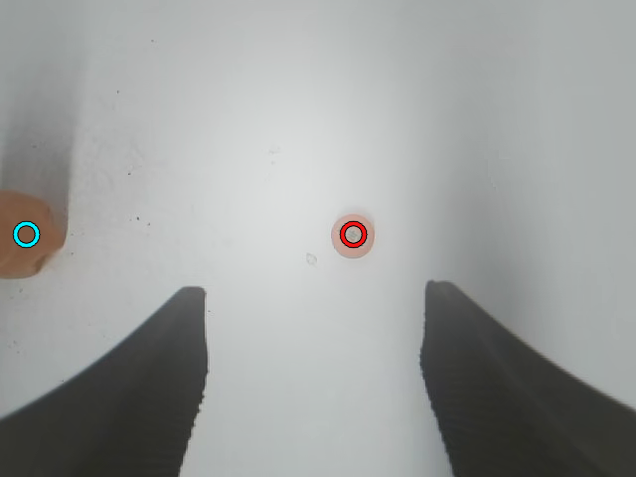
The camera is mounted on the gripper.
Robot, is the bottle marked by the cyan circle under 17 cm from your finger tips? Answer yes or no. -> No.
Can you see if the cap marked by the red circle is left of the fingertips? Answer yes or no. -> No.
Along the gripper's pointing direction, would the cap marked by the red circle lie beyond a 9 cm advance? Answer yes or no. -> Yes.
